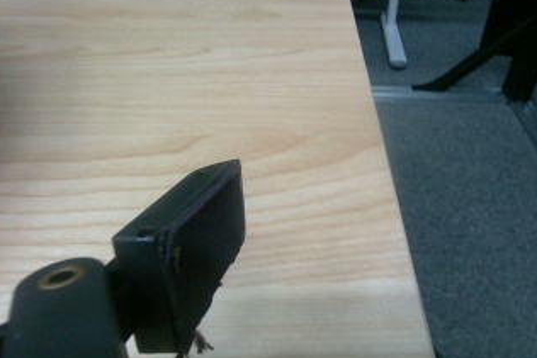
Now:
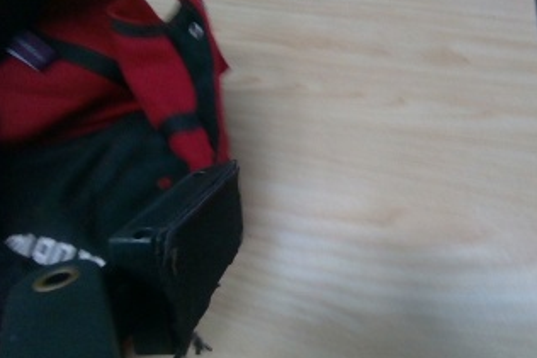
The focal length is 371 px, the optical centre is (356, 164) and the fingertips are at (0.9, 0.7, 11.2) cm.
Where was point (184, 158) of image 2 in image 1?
out of view
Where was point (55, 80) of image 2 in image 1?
out of view
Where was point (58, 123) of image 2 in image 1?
out of view
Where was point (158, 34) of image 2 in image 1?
out of view
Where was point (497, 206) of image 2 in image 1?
[311, 117]
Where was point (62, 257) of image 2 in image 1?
out of view
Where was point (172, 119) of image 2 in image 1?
out of view
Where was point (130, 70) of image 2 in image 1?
out of view
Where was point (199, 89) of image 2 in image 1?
out of view
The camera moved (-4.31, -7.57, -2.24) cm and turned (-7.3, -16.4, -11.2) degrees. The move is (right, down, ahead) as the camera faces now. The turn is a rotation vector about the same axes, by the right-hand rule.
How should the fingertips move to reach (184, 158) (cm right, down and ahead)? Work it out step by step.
Same point in image 1: out of view, so can't triangulate
Depth ~ 20.9 cm
Right of the camera = (x - centre x) * depth / focal length = (184 - 356) * 20.9 / 371 = -9.7 cm
Down from the camera = (y - centre y) * depth / focal length = (158 - 164) * 20.9 / 371 = -0.3 cm
Offset = (right, down, depth) - fingertips = (-9.7, -0.3, 20.9) - (0.9, 0.7, 11.2) = (-10.6, -1.0, 9.7) cm
Between the fingers? no
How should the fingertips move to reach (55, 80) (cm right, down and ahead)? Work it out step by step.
Same point in image 1: out of view, so can't triangulate
Depth ~ 23.3 cm
Right of the camera ~ -19.1 cm
Down from the camera ~ -5.3 cm
Offset = (right, down, depth) - fingertips = (-19.1, -5.3, 23.3) - (0.9, 0.7, 11.2) = (-20.0, -6.0, 12.1) cm
Between the fingers? no
